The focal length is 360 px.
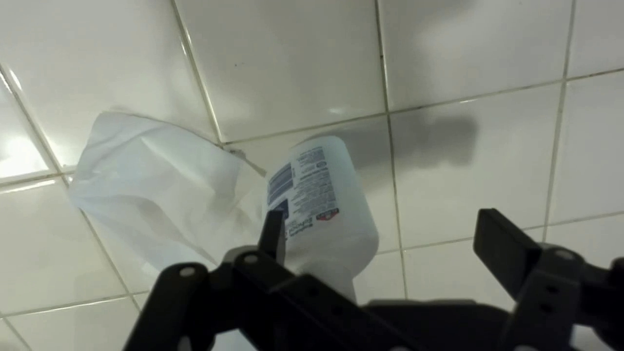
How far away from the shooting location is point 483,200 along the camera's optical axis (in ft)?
0.882

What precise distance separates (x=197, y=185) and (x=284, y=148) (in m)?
0.068

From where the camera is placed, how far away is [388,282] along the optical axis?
304 millimetres

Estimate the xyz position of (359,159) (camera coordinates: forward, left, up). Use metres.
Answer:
(0.251, -0.031, 0.013)

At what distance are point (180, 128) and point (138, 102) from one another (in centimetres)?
3.0

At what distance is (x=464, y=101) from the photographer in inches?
9.20

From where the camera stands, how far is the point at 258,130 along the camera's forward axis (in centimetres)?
24.0

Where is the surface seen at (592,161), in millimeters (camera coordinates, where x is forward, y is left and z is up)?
(256, -198, 12)

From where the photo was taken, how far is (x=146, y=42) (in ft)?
0.699

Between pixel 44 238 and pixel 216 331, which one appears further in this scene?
pixel 44 238

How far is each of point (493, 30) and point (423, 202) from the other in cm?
12.2

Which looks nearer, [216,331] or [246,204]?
[216,331]

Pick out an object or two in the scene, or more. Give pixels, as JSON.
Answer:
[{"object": "glue", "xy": [321, 204]}]

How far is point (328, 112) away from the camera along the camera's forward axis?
23.5cm

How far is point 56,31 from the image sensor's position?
0.685ft

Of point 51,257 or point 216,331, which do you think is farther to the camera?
point 51,257

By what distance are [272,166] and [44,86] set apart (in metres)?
0.150

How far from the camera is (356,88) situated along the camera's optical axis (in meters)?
0.228
